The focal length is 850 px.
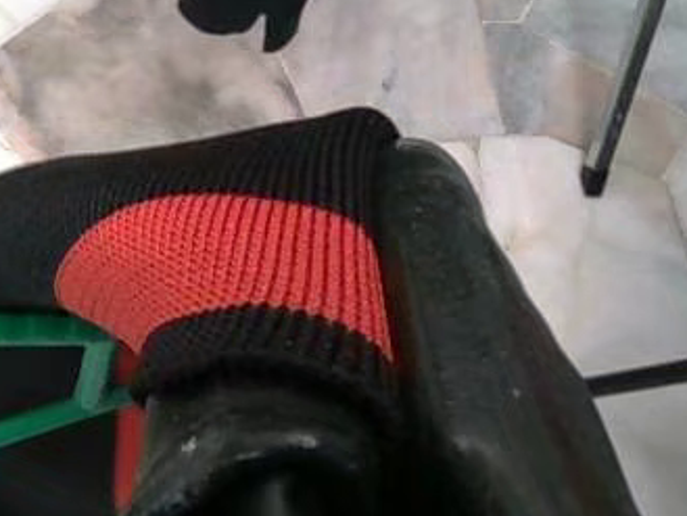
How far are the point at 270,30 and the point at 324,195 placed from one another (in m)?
0.693

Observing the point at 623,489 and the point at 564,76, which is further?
the point at 564,76

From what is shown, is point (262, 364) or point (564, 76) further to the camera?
point (564, 76)

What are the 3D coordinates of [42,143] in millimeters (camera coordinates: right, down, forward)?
(-303, -115, 818)

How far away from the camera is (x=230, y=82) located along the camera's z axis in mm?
892

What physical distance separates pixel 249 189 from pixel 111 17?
2.944 ft

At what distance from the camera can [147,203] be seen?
2.77 inches

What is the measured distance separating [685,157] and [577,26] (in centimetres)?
20.3

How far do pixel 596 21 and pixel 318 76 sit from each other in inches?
14.62

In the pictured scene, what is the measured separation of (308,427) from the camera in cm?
6.1

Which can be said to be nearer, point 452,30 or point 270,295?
point 270,295

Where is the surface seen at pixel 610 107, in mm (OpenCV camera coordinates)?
(277, -157, 894)

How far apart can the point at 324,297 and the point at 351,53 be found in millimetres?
916

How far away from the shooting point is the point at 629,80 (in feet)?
2.867

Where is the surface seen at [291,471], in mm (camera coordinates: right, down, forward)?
(-4, 15, 62)

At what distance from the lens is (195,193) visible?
69 mm

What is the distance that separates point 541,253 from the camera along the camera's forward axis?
35.32 inches

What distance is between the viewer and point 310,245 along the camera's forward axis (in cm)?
6.3

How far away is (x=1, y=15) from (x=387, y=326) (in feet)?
3.023

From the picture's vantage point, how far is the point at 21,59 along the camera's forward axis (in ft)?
2.781

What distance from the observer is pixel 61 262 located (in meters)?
0.079
